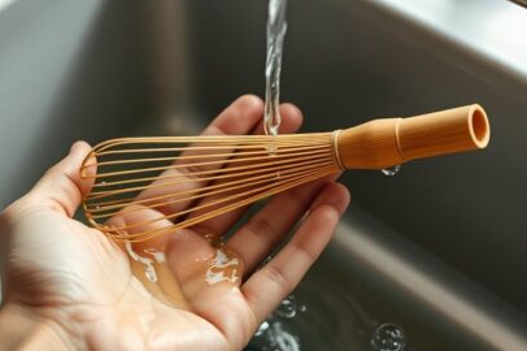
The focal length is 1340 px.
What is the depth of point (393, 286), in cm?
69.1
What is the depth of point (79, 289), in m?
0.55
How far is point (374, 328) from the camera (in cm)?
67.7
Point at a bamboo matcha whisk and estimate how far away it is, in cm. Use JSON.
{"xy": [252, 168], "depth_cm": 60.1}
